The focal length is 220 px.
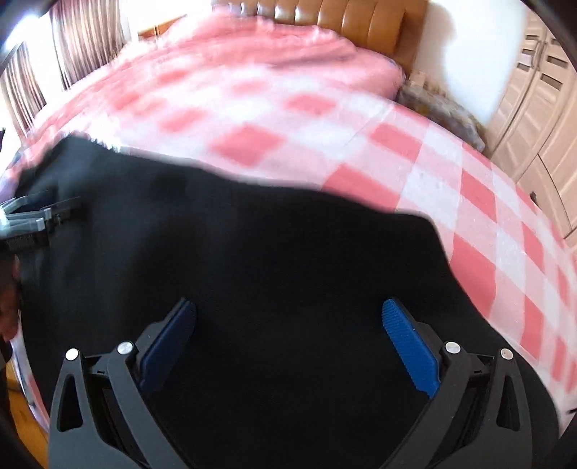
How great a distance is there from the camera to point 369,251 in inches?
4.68

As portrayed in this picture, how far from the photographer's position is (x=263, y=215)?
0.129 metres

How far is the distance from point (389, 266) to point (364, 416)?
0.082 meters

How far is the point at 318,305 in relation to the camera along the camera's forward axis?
0.353 feet

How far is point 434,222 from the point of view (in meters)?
0.156

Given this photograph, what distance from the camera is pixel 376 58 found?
0.815 m

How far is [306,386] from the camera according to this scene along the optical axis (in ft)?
0.287

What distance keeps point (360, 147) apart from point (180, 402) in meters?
0.242

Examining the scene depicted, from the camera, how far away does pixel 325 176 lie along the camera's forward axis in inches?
6.93

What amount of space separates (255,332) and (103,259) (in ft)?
0.393

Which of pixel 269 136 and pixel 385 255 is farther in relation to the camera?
pixel 269 136

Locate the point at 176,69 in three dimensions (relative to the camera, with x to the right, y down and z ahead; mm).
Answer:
(-263, -395, 353)

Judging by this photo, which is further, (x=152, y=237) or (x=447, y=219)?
(x=447, y=219)

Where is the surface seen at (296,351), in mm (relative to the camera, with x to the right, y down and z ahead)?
(3, 52, 97)

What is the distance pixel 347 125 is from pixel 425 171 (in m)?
0.099

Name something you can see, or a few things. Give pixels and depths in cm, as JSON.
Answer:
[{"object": "cluttered nightstand", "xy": [443, 108], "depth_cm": 79.5}, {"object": "pants", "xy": [271, 260], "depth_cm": 11.7}]

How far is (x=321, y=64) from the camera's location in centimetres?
66.5

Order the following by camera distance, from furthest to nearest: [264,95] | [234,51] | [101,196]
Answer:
[234,51] → [264,95] → [101,196]
